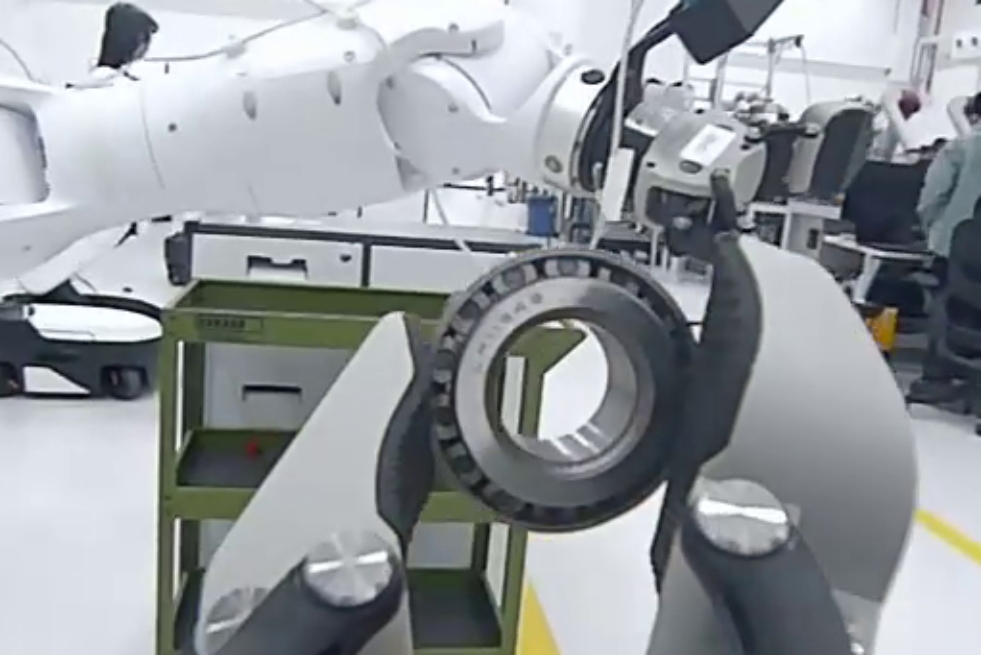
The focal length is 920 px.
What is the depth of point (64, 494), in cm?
249.8
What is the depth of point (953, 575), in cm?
243.0
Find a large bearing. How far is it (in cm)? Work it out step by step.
Location: (565, 283)
Edges: (531, 526), (582, 250)
Size in the image = sqrt((582 - 531)**2 + (526 - 250)**2) = 281 px
Real size ~ 3.7 cm
Distance from the camera = focal length * real size / size in the image = 920 * 3.7 / 281 = 12.1 cm
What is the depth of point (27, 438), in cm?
287.8
